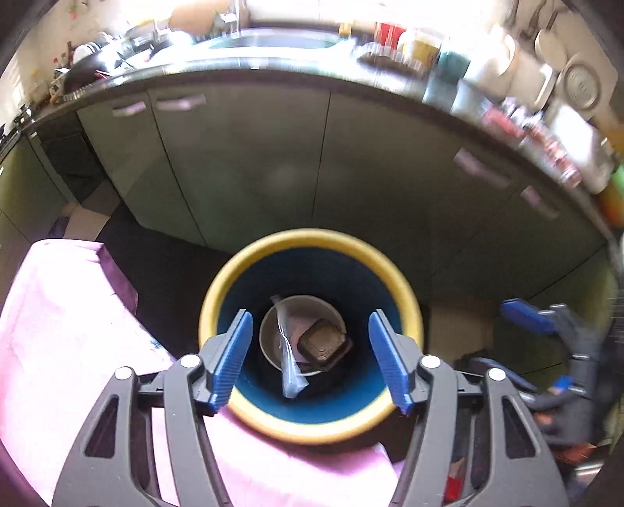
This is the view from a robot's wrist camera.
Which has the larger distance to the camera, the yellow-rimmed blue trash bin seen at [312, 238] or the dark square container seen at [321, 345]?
the dark square container
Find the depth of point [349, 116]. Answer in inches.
13.9 in
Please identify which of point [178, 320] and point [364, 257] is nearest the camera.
point [364, 257]
